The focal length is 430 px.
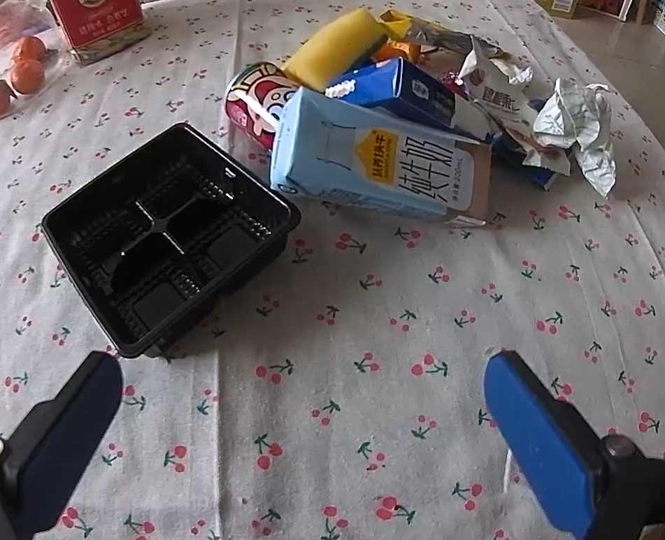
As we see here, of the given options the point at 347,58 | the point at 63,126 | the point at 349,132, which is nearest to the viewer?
the point at 349,132

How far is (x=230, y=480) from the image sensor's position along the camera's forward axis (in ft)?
0.581

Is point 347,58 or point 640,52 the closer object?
point 347,58

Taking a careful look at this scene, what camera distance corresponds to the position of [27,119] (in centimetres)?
30.8

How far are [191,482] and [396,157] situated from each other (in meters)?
0.187

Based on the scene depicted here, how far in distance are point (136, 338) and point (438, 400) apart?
157 mm

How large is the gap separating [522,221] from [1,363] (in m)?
0.338

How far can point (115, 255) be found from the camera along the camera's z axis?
0.235 m

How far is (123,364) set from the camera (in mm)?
204

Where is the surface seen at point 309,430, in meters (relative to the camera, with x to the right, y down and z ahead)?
(-0.010, 0.077, 0.195)

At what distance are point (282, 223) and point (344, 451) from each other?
0.115 metres

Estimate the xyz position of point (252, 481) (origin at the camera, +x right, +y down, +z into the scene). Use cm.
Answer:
(-3.5, 9.8, 17.8)

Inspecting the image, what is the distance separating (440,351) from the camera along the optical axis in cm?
21.7

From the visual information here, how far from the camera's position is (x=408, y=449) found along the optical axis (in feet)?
0.626

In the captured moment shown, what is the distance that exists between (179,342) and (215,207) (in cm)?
8.3

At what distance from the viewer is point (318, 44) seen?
9.53 inches

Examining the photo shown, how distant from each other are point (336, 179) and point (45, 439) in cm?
16.2

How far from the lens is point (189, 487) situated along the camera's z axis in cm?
17.4

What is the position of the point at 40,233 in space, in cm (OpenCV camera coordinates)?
(-19.8, -2.1, 24.5)

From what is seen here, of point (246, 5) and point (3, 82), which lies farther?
point (246, 5)

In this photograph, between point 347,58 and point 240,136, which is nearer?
point 347,58

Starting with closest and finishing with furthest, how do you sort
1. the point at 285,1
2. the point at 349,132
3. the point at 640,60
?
the point at 349,132, the point at 285,1, the point at 640,60

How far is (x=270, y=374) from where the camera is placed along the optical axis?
20.7 cm
